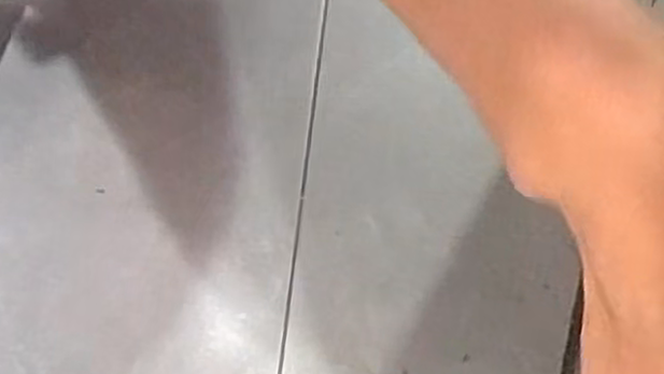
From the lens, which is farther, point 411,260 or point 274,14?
point 274,14

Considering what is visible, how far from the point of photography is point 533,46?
0.217 meters

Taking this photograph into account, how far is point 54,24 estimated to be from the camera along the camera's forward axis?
19.26 inches

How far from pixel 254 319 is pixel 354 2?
0.217 m

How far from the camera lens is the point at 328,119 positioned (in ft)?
1.621

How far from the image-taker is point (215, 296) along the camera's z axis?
1.455ft

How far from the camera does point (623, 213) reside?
8.51 inches

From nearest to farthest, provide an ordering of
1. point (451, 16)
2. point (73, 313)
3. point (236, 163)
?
point (451, 16) → point (73, 313) → point (236, 163)

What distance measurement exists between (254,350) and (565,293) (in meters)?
0.186

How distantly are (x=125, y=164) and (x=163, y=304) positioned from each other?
0.304 ft

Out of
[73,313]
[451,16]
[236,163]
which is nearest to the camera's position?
[451,16]

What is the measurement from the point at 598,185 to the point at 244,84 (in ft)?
1.027

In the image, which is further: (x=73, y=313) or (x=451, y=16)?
(x=73, y=313)

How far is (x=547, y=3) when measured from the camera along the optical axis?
21.6cm

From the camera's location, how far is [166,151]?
0.475 m

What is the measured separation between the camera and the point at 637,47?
21.3cm

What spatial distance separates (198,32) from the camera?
19.90 inches

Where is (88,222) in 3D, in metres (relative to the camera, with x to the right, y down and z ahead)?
(-0.149, 0.021, 0.447)

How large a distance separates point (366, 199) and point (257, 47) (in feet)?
0.406

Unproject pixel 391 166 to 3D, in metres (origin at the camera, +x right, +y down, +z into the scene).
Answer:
(0.034, -0.011, 0.484)

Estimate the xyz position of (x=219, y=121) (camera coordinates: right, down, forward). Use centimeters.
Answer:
(-7.3, -4.1, 48.7)

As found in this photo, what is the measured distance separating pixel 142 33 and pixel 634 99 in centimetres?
35.8
